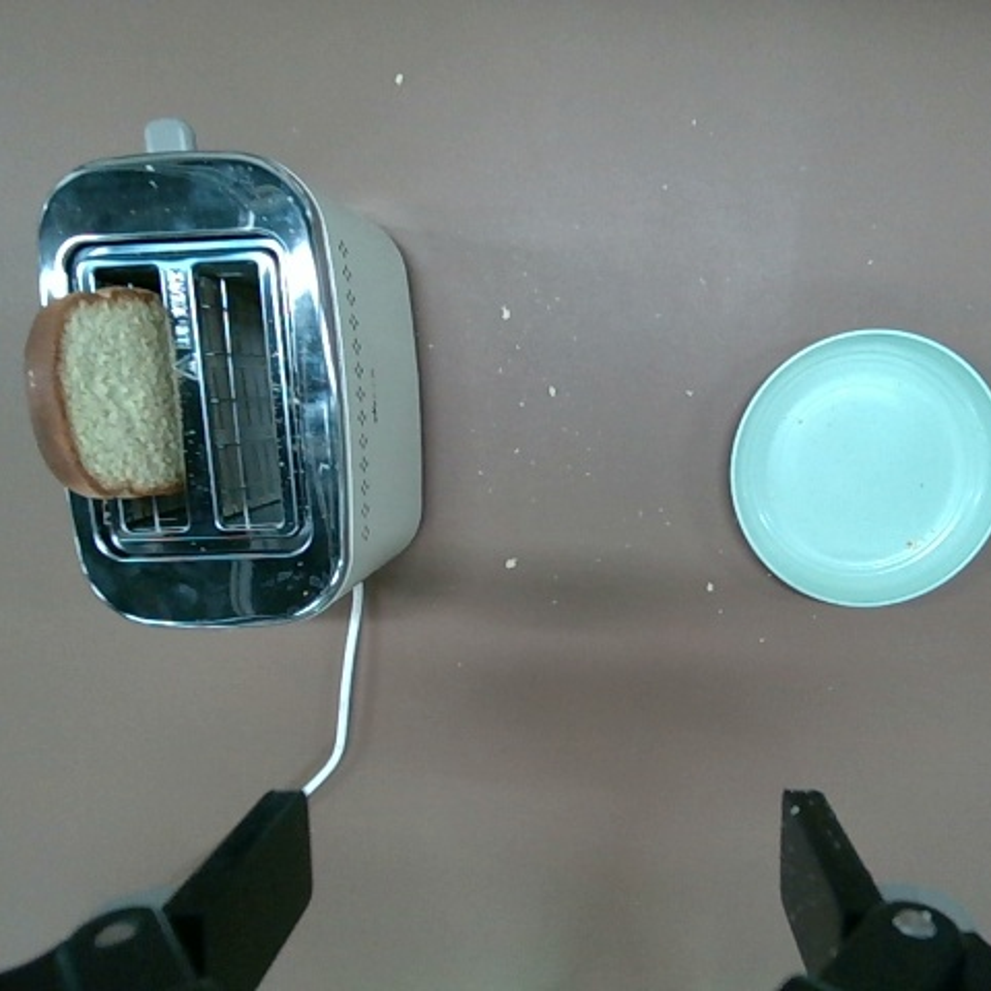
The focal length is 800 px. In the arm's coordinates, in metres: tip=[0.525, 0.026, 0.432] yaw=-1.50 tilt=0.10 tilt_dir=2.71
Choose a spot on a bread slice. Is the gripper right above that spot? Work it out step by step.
Bread slice: at (100, 352)
Where the gripper would land: (612, 486)
Error right in the image ~ -0.239 m
Error up in the image ~ 0.102 m
Image right, in the arm's axes = (cos(yaw), sin(yaw)) = (cos(-1.50), sin(-1.50)) = (0.071, -0.997)
Image up, in the arm's axes = (-sin(yaw), cos(yaw)) = (0.997, 0.071)
Move = error right * image right + error up * image up = -0.239 * (0.071, -0.997) + 0.102 * (0.997, 0.071) = (0.085, 0.246) m
Goal = tip + move = (0.525, 0.026) + (0.085, 0.246) = (0.610, 0.272) m
Length of the move = sqrt(0.085**2 + 0.246**2) = 0.260 m
Lined up (within 0.02 m)? 0.260 >= 0.02, so no
